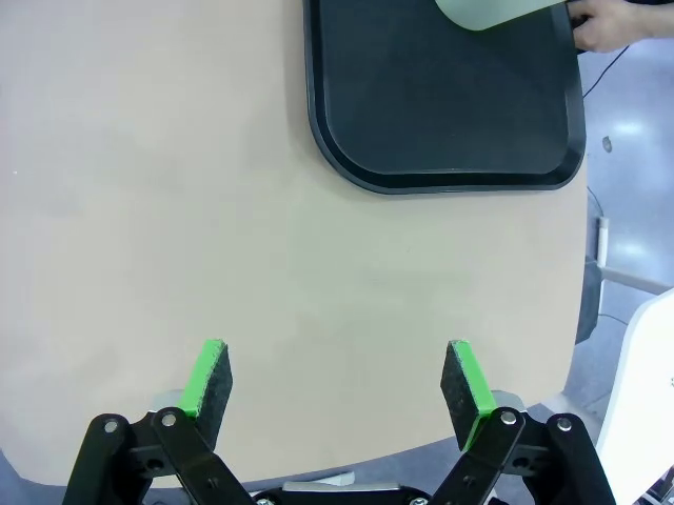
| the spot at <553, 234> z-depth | 32.9 centimeters |
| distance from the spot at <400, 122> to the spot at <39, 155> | 26.7 centimeters |
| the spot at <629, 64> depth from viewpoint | 129.0 centimeters |
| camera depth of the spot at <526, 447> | 8.3 centimeters |
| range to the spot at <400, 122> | 26.5 centimeters |
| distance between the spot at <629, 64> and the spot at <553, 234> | 182.1 centimeters |
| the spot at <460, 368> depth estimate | 11.4 centimeters |
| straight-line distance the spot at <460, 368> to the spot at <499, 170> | 23.1 centimeters |
